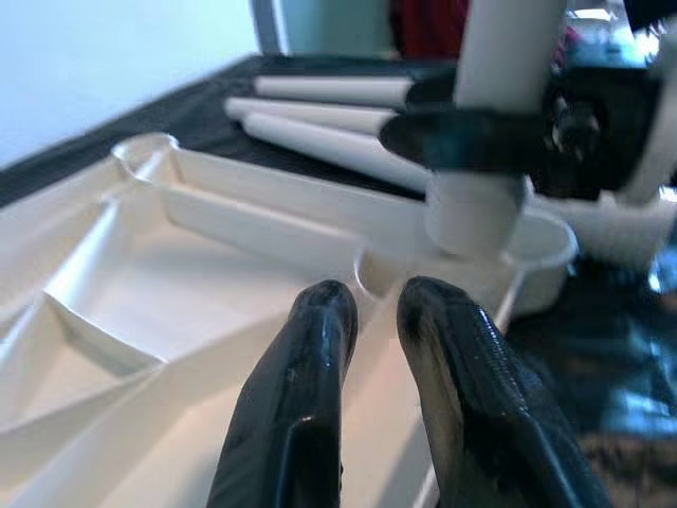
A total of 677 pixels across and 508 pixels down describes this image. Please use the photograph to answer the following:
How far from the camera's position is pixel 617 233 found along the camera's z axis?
242mm

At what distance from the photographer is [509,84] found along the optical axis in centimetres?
16.2

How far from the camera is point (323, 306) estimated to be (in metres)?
0.082

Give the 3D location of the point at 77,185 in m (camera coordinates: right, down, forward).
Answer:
(-0.182, -0.046, 0.290)

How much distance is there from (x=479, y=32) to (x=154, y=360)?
190 millimetres

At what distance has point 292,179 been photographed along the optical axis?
290 mm

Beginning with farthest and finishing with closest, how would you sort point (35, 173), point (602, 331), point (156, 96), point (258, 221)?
point (156, 96) > point (35, 173) > point (258, 221) > point (602, 331)

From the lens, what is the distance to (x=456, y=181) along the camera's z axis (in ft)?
0.622

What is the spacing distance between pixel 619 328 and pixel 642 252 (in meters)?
0.051

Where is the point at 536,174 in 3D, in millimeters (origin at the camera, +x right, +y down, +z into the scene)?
(80, -32, 174)

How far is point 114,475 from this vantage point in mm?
167

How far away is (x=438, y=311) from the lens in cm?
7.7

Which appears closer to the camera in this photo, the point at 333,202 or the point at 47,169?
the point at 333,202

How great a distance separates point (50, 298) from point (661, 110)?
284 mm

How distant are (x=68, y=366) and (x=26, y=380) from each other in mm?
18

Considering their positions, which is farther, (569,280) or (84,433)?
(569,280)

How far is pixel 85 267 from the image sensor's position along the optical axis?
256 millimetres

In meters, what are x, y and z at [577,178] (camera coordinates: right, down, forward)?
(0.095, -0.030, 0.171)

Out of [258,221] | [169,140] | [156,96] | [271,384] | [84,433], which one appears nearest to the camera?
[271,384]

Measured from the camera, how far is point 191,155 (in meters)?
0.335

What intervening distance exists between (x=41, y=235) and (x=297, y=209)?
6.40 inches

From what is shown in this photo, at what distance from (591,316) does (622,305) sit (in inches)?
0.85

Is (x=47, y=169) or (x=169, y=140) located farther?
(x=47, y=169)
